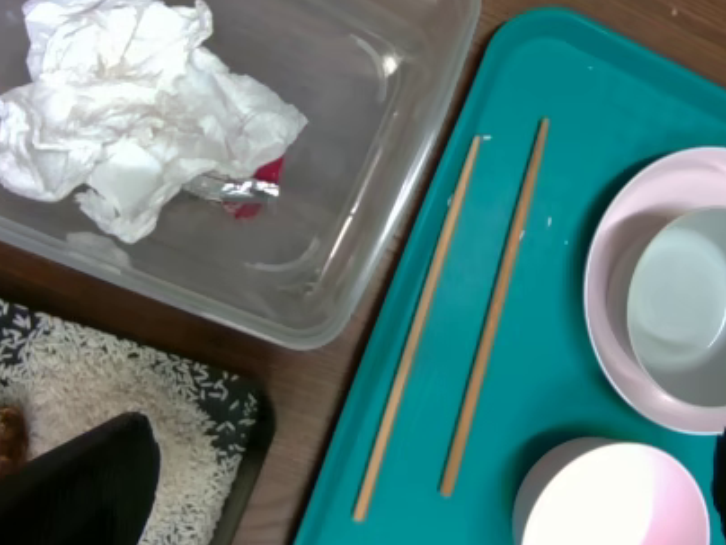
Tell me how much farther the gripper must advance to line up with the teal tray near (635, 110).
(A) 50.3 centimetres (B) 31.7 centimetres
B

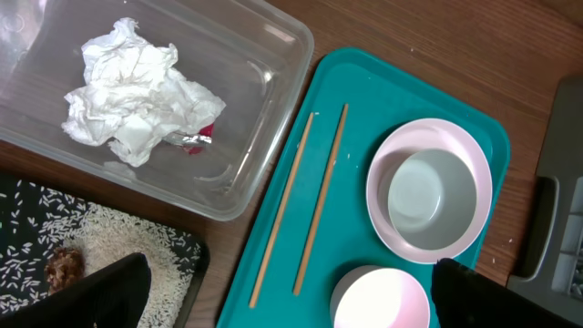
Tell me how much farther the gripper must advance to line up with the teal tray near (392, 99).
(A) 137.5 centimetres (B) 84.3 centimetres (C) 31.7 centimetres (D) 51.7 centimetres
C

